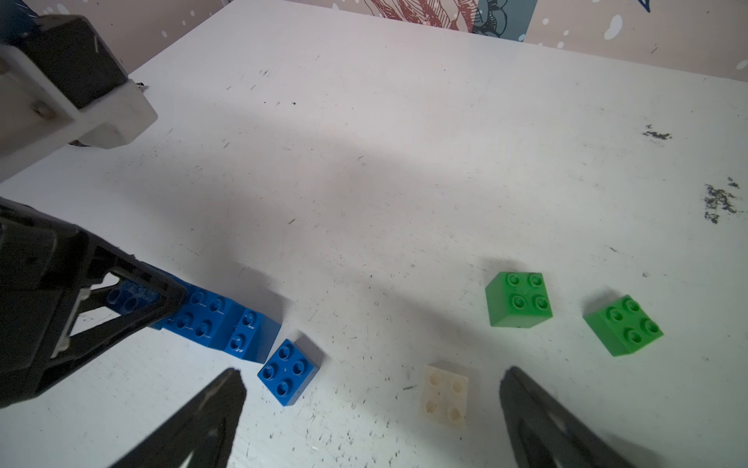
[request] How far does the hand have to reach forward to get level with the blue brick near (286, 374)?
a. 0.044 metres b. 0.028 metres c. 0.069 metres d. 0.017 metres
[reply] c. 0.069 metres
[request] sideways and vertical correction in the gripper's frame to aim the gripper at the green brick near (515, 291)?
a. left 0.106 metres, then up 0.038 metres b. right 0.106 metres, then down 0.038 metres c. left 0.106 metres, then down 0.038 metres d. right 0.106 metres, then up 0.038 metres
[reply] b. right 0.106 metres, then down 0.038 metres
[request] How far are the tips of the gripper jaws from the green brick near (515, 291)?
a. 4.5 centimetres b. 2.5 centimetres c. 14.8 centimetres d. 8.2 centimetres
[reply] c. 14.8 centimetres
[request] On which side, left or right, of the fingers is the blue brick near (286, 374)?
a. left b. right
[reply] a. left
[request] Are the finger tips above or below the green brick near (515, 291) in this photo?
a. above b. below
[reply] b. below
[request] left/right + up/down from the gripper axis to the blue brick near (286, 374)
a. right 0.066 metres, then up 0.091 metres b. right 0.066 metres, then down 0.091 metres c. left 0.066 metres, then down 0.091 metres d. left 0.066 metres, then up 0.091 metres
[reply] c. left 0.066 metres, then down 0.091 metres
